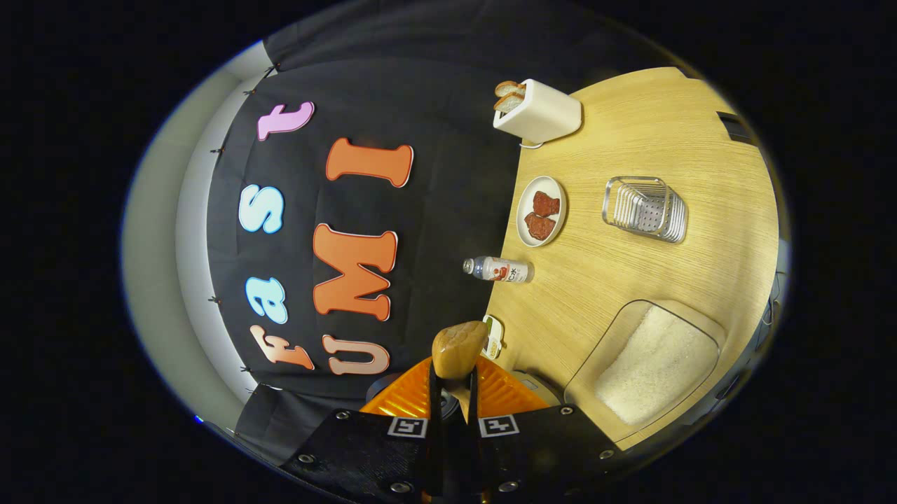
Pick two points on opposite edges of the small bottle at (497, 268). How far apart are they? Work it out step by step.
Real size ≈ 19.5 cm
Endpoints: (462, 265), (533, 273)
Apparent size = √((533 - 462)² + (273 - 265)²) = 71 px
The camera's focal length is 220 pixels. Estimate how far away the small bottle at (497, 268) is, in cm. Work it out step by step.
Distance = focal length · real size / apparent size = 220 · 19.5 / 71 = 60.4 cm
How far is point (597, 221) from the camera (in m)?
0.377
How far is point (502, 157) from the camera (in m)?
0.727
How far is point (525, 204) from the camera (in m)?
0.643
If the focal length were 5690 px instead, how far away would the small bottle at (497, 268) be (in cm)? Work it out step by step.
Distance = focal length · real size / apparent size = 5690 · 19.5 / 71 = 1562.7 cm
